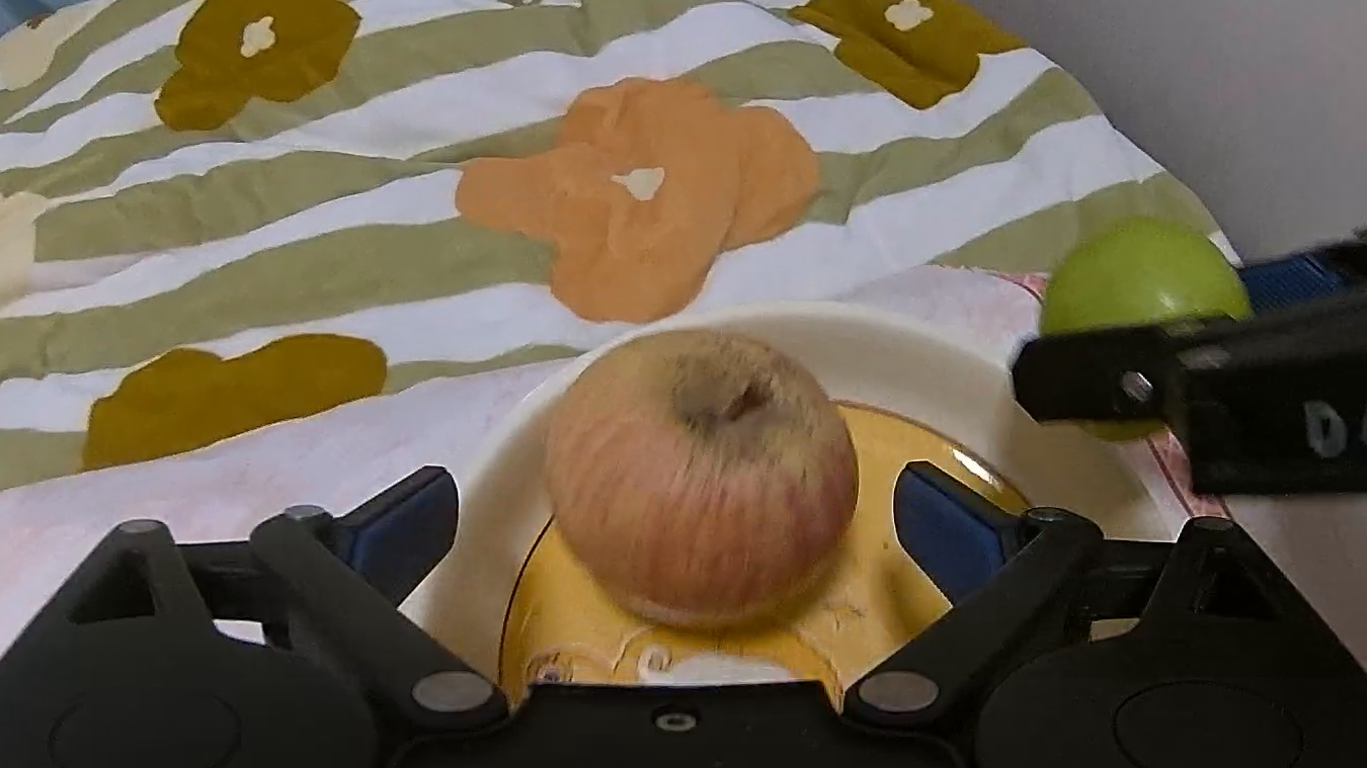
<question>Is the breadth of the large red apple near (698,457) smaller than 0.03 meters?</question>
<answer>no</answer>
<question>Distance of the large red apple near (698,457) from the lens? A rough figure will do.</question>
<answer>15 centimeters</answer>
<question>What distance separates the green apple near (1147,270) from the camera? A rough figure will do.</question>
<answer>13 centimeters</answer>
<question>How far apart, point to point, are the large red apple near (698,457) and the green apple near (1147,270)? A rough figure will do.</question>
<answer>10 centimeters</answer>
